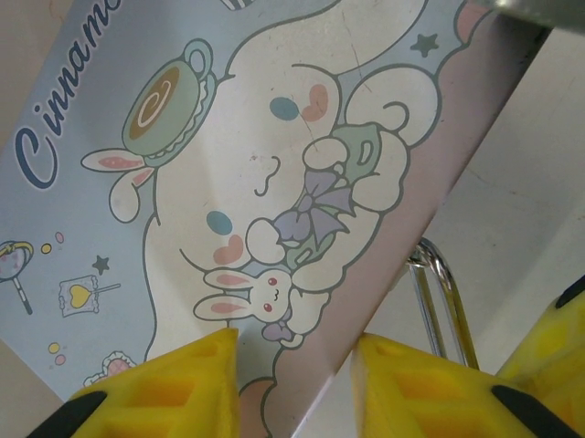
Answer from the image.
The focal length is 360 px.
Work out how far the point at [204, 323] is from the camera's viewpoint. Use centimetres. That's 9.9 cm.
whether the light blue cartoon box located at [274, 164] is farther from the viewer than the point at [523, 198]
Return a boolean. False
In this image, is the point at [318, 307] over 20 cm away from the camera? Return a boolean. False
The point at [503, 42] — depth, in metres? That's 0.075 m.
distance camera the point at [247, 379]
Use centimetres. 9.3 cm.
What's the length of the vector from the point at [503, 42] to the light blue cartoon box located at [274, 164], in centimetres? They're about 5.7 cm apart.
